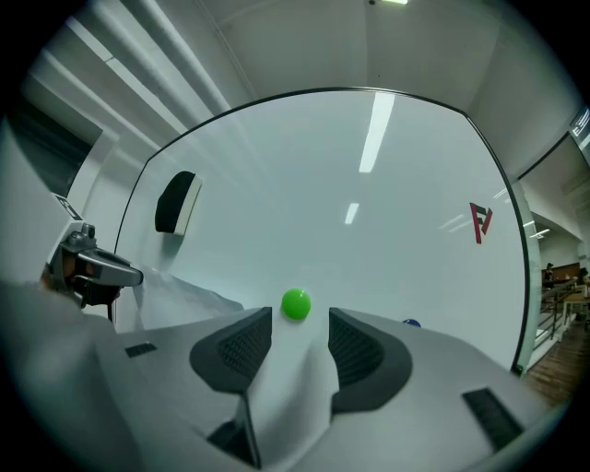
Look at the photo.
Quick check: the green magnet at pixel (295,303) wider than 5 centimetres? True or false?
False.
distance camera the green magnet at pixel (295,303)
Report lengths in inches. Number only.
5.1
